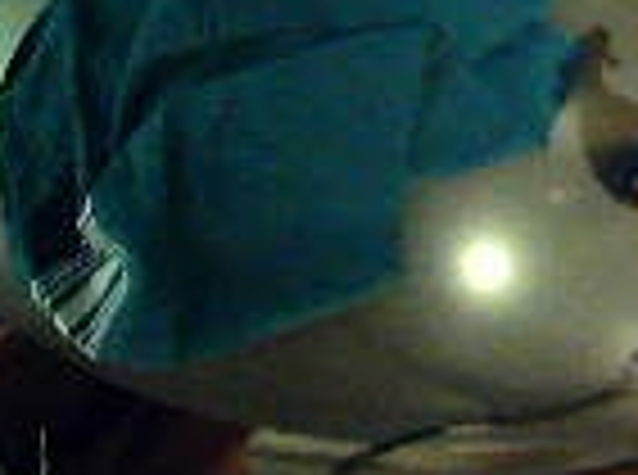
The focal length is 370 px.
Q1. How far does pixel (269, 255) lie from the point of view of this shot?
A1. Looking through the camera, pixel (269, 255) is about 26.9cm away.

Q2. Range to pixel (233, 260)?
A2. Pixel (233, 260) is at a depth of 27.1cm.

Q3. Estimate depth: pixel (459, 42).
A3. From where the picture was taken, pixel (459, 42) is about 25.0cm away.

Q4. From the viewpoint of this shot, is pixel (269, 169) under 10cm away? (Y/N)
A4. N

